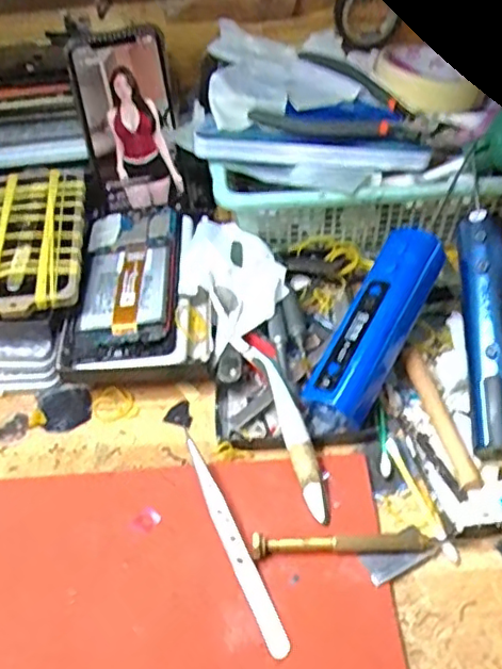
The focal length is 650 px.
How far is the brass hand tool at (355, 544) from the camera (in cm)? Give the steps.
Edge pixels: (251, 547), (435, 540)
True span parallel to the image plane ≈ 9.6 cm
Apparent span = √((435 − 251)² + (547 − 540)²) = 184 px
Depth = focal length × true span ÷ apparent span = 650 × 9.6 ÷ 184 = 33.9 cm
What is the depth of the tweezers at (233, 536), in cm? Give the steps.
Edge pixels: (185, 432), (284, 658)
True span parallel to the image plane ≈ 13.1 cm
Apparent span = √((284 − 185)² + (658 − 432)²) = 247 px
Depth = focal length × true span ÷ apparent span = 650 × 13.1 ÷ 247 = 34.5 cm
